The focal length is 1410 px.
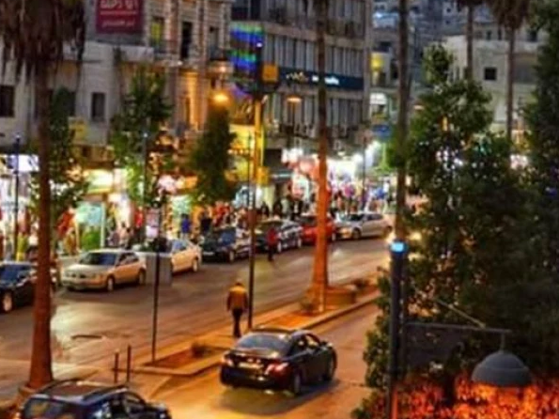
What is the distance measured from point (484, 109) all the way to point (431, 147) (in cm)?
94

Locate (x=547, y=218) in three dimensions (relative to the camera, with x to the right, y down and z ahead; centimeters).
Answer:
(341, 11, 1820)

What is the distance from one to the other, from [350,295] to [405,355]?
33.6m

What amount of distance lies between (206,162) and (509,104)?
1507 cm

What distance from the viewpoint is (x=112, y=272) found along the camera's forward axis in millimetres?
50707

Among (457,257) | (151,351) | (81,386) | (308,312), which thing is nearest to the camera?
(457,257)

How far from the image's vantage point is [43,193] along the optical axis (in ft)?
99.3

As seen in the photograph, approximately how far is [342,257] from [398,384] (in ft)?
162

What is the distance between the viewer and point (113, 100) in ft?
213

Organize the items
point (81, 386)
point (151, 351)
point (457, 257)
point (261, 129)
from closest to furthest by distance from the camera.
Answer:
point (457, 257) < point (81, 386) < point (151, 351) < point (261, 129)

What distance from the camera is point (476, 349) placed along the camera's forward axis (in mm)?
16497

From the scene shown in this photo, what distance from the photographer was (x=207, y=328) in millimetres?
42524

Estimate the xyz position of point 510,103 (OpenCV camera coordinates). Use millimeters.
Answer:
(9487, -4354, 58222)

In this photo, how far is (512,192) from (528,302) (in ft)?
4.71

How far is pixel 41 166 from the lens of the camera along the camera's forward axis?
30124 mm

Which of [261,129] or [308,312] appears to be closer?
[308,312]

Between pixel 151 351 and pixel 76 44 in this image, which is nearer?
pixel 76 44

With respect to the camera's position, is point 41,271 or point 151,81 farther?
point 151,81

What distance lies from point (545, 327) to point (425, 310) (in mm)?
1633

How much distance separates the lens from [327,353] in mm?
34550

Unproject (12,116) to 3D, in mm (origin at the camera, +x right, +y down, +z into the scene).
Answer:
(-10959, -3827, 57213)

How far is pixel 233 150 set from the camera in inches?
2947

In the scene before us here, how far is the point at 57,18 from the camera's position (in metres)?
30.1
